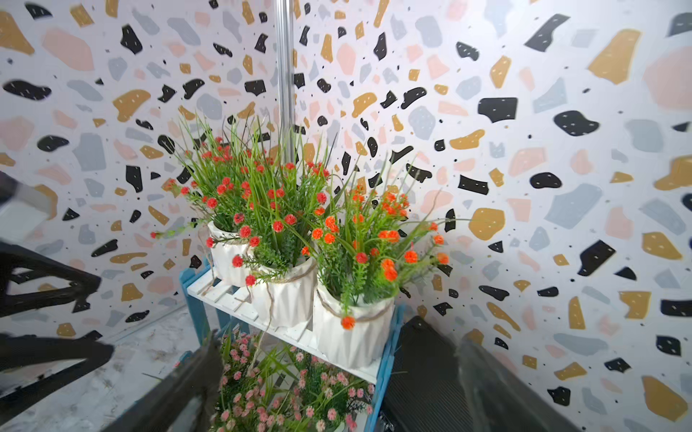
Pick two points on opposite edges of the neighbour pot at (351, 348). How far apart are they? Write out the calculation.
True size ≈ 8.0 cm
Edge pixels: (313, 320), (388, 336)
Size in the image = √((388 - 313)² + (336 - 320)²) = 77 px
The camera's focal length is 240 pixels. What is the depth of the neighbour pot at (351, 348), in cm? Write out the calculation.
Distance from the camera = focal length · true size / size in the image = 240 · 8.0 / 77 = 24.9 cm
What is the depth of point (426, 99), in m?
0.459
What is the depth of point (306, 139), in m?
0.709
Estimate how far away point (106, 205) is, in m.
0.511
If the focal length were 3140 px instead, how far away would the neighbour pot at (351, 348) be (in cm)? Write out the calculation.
Distance from the camera = focal length · true size / size in the image = 3140 · 8.0 / 77 = 326.2 cm
